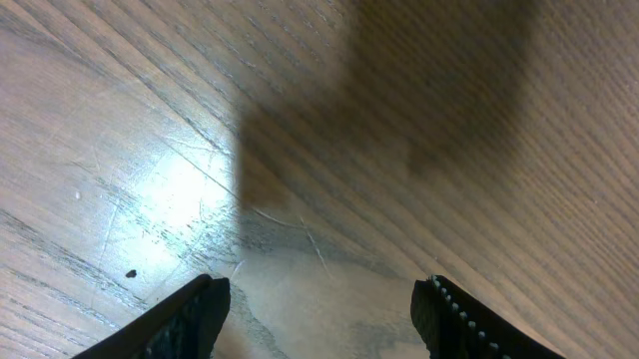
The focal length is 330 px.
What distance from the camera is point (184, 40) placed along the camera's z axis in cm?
11.3

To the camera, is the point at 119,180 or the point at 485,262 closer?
the point at 119,180

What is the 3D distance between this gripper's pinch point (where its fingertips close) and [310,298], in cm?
5.4

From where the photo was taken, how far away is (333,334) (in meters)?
0.152

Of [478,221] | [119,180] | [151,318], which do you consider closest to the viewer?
[151,318]

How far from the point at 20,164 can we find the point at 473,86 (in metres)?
0.173

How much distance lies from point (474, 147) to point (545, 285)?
0.274 feet

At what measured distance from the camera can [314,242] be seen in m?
0.138

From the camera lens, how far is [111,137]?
118 mm

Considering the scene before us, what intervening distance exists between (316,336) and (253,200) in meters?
0.072

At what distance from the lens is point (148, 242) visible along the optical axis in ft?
0.427

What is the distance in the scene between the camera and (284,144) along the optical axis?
126mm

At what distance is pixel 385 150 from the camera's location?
0.429 ft

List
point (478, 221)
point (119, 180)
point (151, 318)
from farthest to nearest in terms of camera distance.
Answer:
point (478, 221) > point (119, 180) > point (151, 318)

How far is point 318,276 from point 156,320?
84 mm

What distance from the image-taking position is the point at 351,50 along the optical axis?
11.9 centimetres

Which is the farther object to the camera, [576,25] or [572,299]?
[572,299]

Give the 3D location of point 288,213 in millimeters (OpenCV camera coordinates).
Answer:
(-14, 14, 133)

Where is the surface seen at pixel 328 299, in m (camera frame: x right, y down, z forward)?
(0.003, 0.054, 0.146)

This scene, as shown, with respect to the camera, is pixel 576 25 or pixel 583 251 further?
pixel 583 251

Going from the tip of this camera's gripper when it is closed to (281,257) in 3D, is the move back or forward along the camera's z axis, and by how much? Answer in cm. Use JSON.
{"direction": "forward", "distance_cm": 4.3}

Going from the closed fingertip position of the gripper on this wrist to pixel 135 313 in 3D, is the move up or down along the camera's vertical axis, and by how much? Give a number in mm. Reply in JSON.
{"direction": "down", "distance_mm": 24}

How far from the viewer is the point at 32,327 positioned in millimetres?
134

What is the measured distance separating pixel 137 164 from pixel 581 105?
18.1 centimetres

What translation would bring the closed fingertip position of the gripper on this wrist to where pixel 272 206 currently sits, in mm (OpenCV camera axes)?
(-19, -23, 37)

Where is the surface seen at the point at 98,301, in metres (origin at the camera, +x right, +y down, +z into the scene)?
(-0.094, 0.051, 0.135)

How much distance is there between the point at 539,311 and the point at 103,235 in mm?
204
